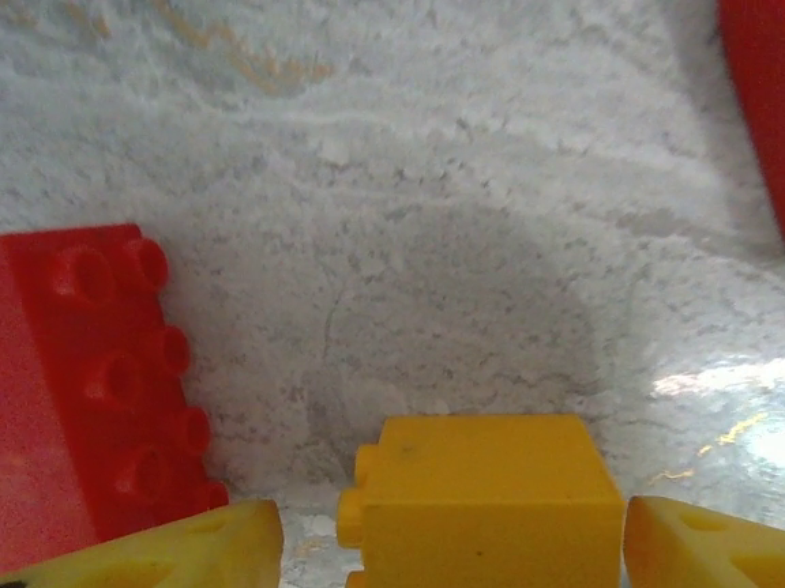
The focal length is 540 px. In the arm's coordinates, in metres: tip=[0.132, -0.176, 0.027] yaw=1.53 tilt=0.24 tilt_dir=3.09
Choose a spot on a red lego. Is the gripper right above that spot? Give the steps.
Red lego: at (96, 381)
Going straight down, the gripper lands at: (450, 528)
Error right in the image ≈ -0.053 m
Error up in the image ≈ 0.029 m
Image right, in the arm's axes = (cos(yaw), sin(yaw)) = (cos(1.53), sin(1.53)) = (0.041, 0.999)
Image up, in the arm's axes = (-sin(yaw), cos(yaw)) = (-0.999, 0.041)
Move = error right × image right + error up × image up = -0.053 × (0.041, 0.999) + 0.029 × (-0.999, 0.041) = (-0.031, -0.052) m
Target = tip + move = (0.132, -0.176) + (-0.031, -0.052) = (0.101, -0.228) m
Distance to move = √((-0.031)² + (-0.052)²) = 0.061 m
Lined up (within 0.02 m)? 0.061 ≥ 0.02, so no
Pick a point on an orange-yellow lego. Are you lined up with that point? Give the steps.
Orange-yellow lego: at (477, 524)
Going straight down, the gripper lands at: (450, 528)
Error right in the image ≈ 0.004 m
Error up in the image ≈ 0.010 m
Image right, in the arm's axes = (cos(yaw), sin(yaw)) = (cos(1.53), sin(1.53)) = (0.041, 0.999)
Image up, in the arm's axes = (-sin(yaw), cos(yaw)) = (-0.999, 0.041)
Move = error right × image right + error up × image up = 0.004 × (0.041, 0.999) + 0.010 × (-0.999, 0.041) = (-0.010, 0.004) m
Target = tip + move = (0.132, -0.176) + (-0.010, 0.004) = (0.122, -0.172) m
Distance to move = √((-0.010)² + 0.004²) = 0.011 m
Lined up (within 0.02 m)? 0.011 < 0.02, so yes
